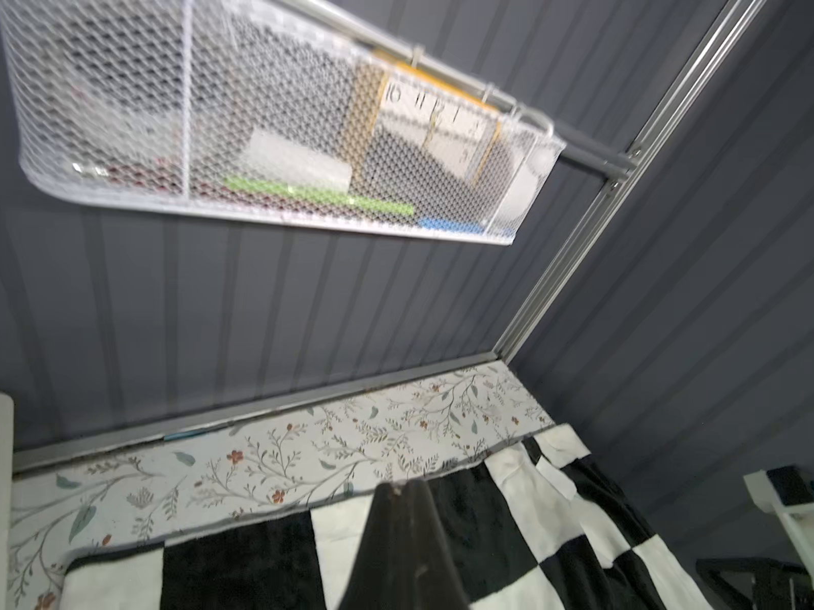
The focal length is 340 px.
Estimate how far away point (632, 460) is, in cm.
65.6
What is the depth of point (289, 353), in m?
0.513
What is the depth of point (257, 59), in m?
0.198
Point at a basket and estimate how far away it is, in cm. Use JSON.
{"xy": [195, 107], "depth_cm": 19.2}
